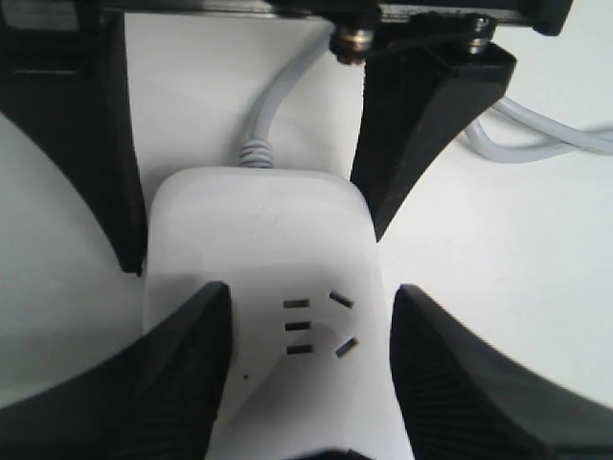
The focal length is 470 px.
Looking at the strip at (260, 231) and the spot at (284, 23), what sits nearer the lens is the strip at (260, 231).
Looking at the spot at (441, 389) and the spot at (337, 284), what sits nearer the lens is the spot at (441, 389).
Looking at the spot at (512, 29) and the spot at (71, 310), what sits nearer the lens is the spot at (71, 310).
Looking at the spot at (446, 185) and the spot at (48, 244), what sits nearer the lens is the spot at (48, 244).
